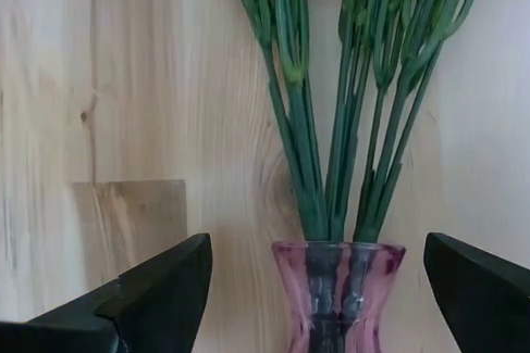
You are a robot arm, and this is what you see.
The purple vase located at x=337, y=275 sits 14 mm from the gripper's fingertips.
